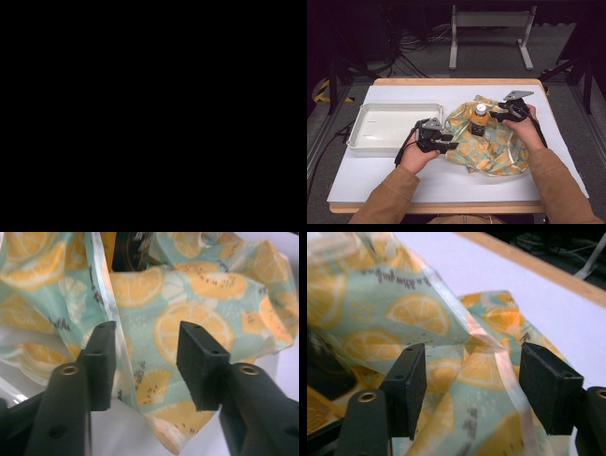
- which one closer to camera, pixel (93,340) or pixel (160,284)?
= pixel (93,340)
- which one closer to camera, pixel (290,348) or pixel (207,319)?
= pixel (207,319)
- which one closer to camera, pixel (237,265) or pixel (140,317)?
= pixel (140,317)
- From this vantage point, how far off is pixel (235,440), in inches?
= 2.8
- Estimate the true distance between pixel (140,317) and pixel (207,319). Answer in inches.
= 1.7
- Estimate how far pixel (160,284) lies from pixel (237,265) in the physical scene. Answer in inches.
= 4.0
